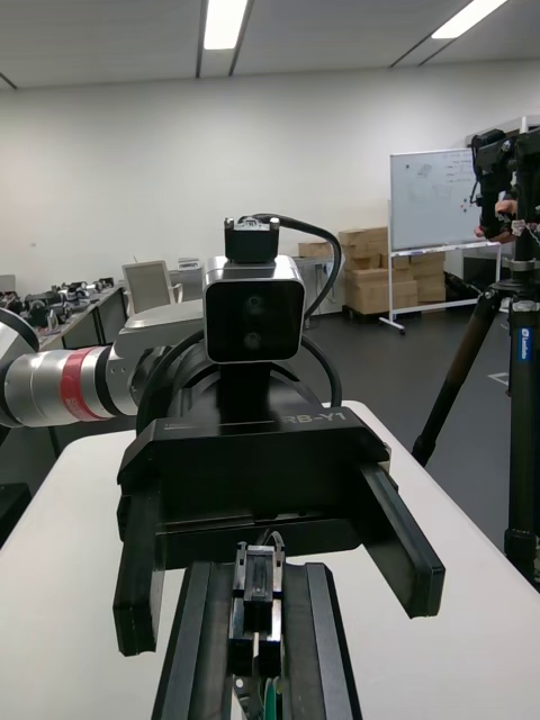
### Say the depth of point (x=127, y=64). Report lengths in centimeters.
405.1

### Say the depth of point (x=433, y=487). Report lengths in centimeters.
74.6

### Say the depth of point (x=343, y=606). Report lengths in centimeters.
53.0

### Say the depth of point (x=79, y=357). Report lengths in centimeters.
38.0

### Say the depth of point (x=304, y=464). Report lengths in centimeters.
18.8

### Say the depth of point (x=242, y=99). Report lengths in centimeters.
453.0

